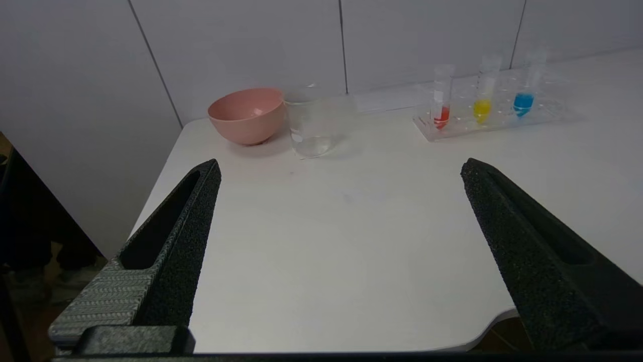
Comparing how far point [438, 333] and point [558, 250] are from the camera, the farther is point [438, 333].
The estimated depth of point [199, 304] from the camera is 37 cm.
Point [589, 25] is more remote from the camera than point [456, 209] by 29 cm.
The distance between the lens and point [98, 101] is 72 cm.
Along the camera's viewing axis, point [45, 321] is 124 cm out.
